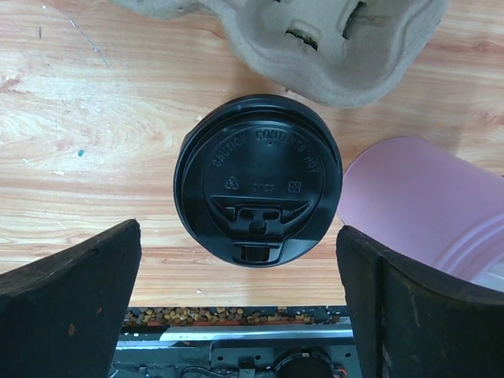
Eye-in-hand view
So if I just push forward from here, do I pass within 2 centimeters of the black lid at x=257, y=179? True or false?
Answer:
true
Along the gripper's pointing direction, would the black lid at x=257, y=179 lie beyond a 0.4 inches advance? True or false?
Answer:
true
